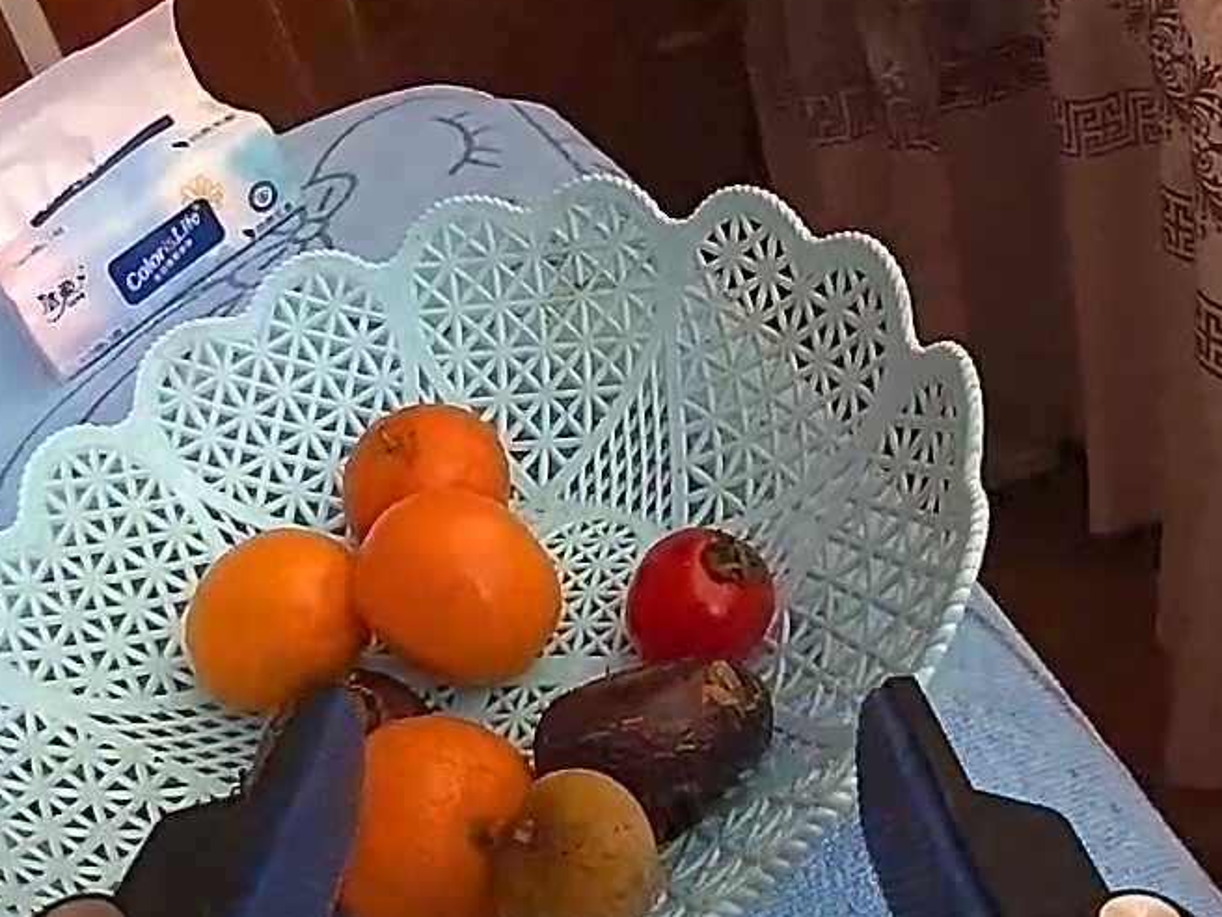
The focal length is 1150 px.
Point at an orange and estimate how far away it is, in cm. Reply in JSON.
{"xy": [451, 580], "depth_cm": 21.8}
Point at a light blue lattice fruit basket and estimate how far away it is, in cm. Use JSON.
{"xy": [710, 369], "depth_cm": 26.3}
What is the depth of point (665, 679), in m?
0.18
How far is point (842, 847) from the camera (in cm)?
18.6
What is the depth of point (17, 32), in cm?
120.6
